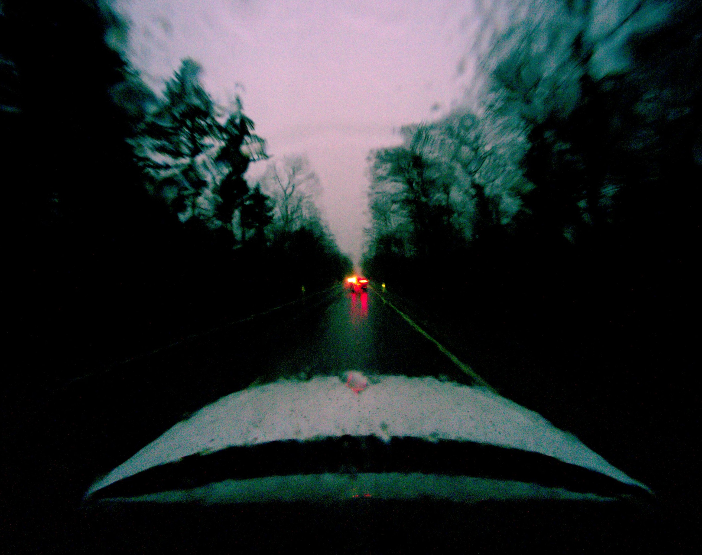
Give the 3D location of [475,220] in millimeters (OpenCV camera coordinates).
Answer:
(9182, -4158, 20142)

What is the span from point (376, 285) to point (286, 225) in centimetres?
2293

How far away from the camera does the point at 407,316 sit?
10.0 m

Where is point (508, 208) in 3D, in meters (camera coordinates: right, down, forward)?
(8.58, -3.72, 14.73)

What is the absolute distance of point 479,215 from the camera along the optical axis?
19670 mm

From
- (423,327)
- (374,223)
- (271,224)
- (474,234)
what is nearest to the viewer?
(423,327)

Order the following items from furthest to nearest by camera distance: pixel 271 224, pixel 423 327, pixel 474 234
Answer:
1. pixel 271 224
2. pixel 474 234
3. pixel 423 327

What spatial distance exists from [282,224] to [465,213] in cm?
3112

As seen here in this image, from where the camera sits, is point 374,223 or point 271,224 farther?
point 374,223

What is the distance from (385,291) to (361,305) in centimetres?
378

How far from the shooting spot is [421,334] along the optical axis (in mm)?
7360

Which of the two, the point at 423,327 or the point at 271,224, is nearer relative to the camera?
the point at 423,327

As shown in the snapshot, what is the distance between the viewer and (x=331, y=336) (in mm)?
7024

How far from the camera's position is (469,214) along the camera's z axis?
65.0ft

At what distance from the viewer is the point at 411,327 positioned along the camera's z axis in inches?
322

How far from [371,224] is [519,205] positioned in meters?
23.1

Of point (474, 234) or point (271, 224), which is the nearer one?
point (474, 234)

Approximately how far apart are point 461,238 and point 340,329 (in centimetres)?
1870

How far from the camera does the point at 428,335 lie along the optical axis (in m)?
6.92

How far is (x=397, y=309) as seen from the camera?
488 inches

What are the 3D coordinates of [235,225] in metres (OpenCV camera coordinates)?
(-11.25, -4.66, 24.61)

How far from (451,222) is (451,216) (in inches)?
24.1

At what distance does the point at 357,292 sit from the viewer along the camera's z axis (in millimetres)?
29616
